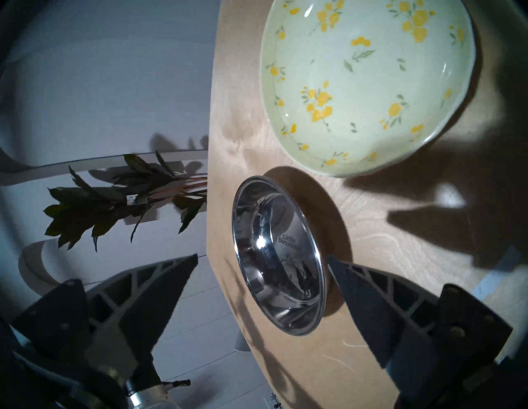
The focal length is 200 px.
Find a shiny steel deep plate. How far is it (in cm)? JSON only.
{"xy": [275, 246], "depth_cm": 29.7}
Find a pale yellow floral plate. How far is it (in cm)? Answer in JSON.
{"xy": [363, 80], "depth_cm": 13.5}
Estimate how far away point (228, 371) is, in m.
1.734
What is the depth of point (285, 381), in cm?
35.2
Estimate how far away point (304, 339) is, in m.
0.272
